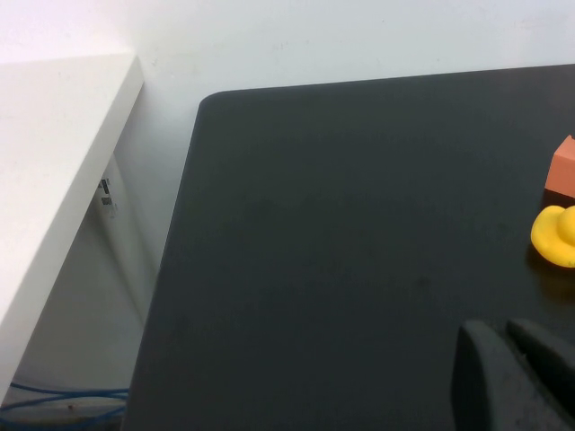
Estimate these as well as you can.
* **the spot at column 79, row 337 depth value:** 1142 millimeters.
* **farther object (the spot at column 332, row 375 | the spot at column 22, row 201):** The spot at column 22, row 201.
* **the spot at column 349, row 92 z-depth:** 707 millimeters.
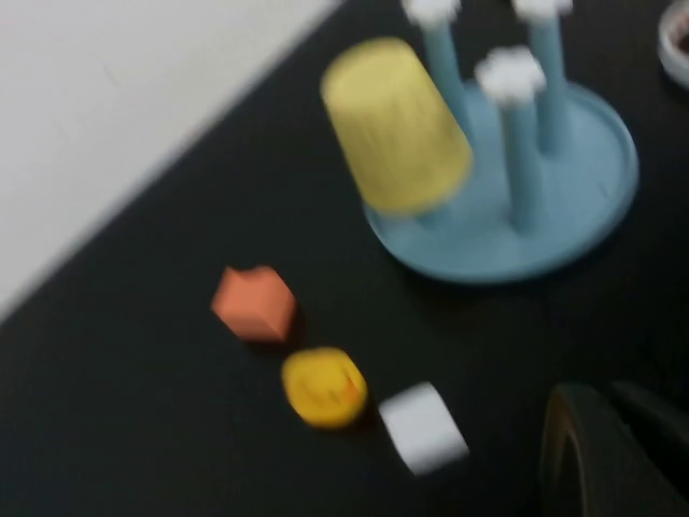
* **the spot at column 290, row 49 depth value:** 764 millimeters.
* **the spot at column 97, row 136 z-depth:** 635 millimeters.
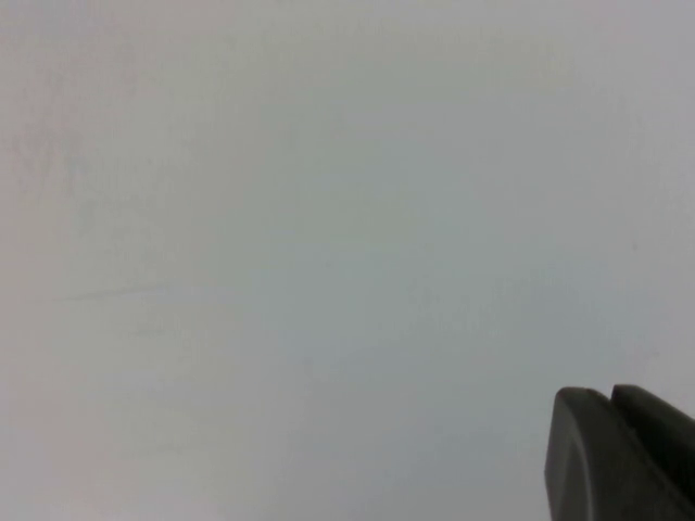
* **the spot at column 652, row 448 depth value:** 96 millimeters.
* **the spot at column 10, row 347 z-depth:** 380 millimeters.
